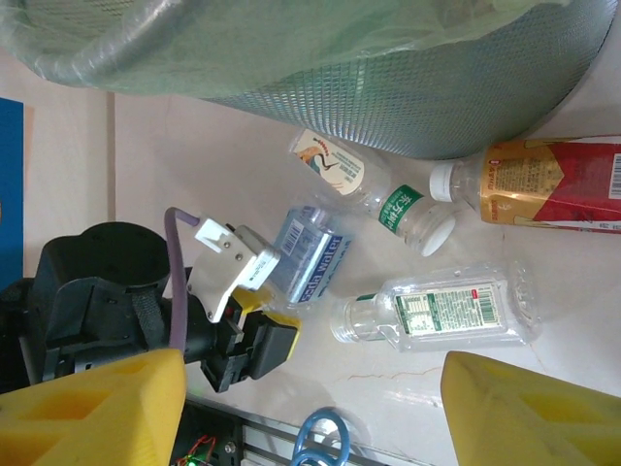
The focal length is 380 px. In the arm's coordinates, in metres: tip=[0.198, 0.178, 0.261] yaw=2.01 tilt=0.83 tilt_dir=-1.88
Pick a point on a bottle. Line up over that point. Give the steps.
Bottle: pixel (479, 305)
Where the gripper would land: (500, 299)
Gap right in the image ≈ -0.012 m
Gap up in the image ≈ -0.004 m
Image right, in the arm's axes = (cos(yaw), sin(yaw)) = (cos(2.01), sin(2.01)) = (-0.425, 0.905)
Image up, in the arm's axes = (-sin(yaw), cos(yaw)) = (-0.905, -0.425)
Move = gap right × image right + gap up × image up = -0.012 × (-0.425, 0.905) + (-0.004) × (-0.905, -0.425) = (0.009, -0.009) m
Target = tip + move = (0.198, 0.178) + (0.009, -0.009) = (0.207, 0.169) m
Distance to move = √(0.009² + (-0.009)²) = 0.013 m
Lined up to begin with (within 0.02 m)? 0.013 < 0.02, so yes
